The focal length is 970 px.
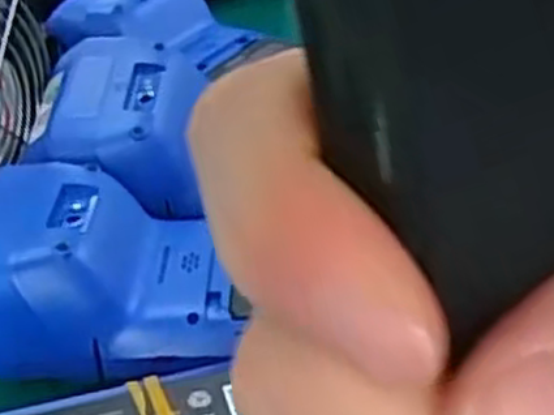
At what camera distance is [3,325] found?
0.330 m

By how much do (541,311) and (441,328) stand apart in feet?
0.042

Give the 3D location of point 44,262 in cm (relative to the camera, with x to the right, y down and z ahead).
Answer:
(-7.9, 1.9, 33.0)

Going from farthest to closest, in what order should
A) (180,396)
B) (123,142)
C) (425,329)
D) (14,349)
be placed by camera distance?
(123,142) → (14,349) → (180,396) → (425,329)

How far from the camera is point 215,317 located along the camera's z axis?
1.132 ft

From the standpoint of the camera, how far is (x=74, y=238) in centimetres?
34.0

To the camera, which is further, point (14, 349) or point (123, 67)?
point (123, 67)

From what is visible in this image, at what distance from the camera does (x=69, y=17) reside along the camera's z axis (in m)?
0.524

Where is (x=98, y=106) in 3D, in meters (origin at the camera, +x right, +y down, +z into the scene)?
(-0.075, -0.042, 0.401)

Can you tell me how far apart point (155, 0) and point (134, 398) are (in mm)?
293

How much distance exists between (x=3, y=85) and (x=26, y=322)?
0.404 ft

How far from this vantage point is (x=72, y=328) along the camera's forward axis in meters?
0.332

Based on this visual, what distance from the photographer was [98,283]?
33.4 centimetres

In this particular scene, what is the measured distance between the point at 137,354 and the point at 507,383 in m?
0.249

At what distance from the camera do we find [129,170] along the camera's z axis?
39.2 centimetres

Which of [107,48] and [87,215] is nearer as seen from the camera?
[87,215]

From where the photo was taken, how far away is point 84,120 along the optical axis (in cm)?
39.8

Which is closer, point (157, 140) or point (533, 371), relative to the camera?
point (533, 371)

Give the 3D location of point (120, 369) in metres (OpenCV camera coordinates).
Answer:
(-0.054, 0.055, 0.338)

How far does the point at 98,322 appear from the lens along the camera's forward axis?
0.332 metres

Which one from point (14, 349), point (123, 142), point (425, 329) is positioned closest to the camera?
point (425, 329)

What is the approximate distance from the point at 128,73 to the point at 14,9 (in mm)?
55

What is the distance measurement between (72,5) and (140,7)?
3.8 cm
